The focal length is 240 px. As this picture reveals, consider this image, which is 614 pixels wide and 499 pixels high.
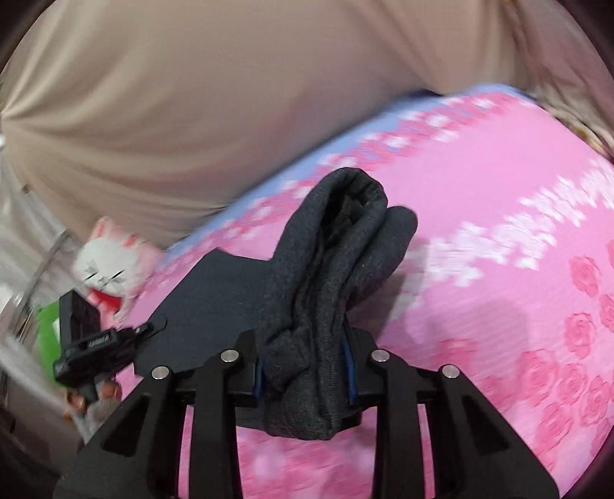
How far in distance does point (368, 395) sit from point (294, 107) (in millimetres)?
469

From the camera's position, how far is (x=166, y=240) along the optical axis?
804mm

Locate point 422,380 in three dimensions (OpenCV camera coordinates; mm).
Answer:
(40, 46, 66)

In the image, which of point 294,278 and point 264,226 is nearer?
point 294,278

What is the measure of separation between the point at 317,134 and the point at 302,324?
0.482 metres

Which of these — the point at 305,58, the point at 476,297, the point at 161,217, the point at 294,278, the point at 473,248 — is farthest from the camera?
the point at 161,217

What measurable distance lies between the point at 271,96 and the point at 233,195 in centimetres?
31.9

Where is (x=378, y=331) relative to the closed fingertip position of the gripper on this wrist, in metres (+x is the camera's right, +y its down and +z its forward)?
(0.059, 0.032, 0.054)

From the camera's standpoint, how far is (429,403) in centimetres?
6.3

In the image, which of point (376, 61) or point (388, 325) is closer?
point (388, 325)

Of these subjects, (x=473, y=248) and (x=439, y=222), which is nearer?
(x=473, y=248)

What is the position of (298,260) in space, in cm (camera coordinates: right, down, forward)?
(-0.3, 0.4, 9.8)

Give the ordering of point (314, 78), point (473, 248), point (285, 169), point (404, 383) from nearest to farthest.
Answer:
point (404, 383) < point (473, 248) < point (314, 78) < point (285, 169)

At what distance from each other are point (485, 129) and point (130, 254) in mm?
1087

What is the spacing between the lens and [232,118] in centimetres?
40.0

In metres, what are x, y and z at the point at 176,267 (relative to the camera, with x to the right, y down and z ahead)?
(-0.398, 0.055, 0.645)

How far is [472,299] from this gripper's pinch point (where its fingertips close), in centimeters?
13.0

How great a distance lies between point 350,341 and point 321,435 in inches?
1.61

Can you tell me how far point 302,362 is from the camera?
0.081 metres

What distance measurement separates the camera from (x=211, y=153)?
0.468m

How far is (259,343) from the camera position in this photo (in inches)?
3.26

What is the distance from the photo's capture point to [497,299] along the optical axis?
133mm

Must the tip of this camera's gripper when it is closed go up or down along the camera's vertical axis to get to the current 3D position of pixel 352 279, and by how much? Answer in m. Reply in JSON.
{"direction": "up", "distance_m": 0.023}

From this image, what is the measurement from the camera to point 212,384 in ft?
0.208

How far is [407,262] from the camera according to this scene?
209 millimetres

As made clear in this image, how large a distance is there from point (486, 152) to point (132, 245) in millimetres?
1063

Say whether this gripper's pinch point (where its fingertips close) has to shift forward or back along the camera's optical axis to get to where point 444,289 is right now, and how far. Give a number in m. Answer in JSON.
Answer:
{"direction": "forward", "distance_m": 0.041}
